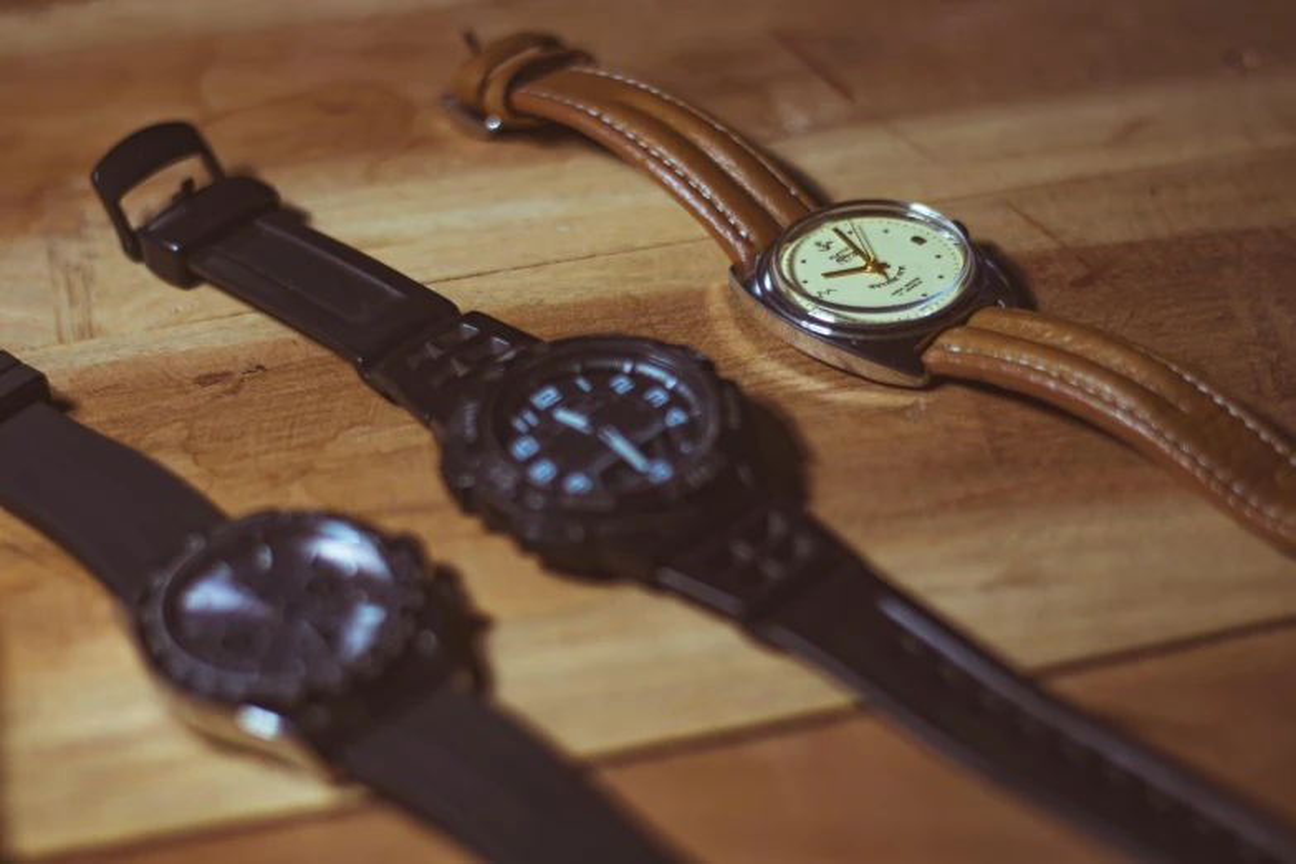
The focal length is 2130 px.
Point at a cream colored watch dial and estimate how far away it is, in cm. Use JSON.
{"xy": [873, 265], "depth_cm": 32.9}
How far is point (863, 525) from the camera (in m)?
0.30
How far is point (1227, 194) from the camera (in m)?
0.35
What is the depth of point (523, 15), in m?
0.42
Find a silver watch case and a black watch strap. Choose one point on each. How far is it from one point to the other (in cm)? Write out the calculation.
Silver watch case: at (869, 338), depth ≈ 32.0 cm
Black watch strap: at (300, 275), depth ≈ 33.4 cm
Offset in the image plane ≈ 8.8 cm
Depth offset = 33.4 - 32.0 = 1.4 cm
Straight-line distance = √(offset in the image plane² + depth offset²) = √(8.8² + 1.4²) = 8.9 cm
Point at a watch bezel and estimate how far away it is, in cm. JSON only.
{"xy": [561, 515], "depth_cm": 28.7}
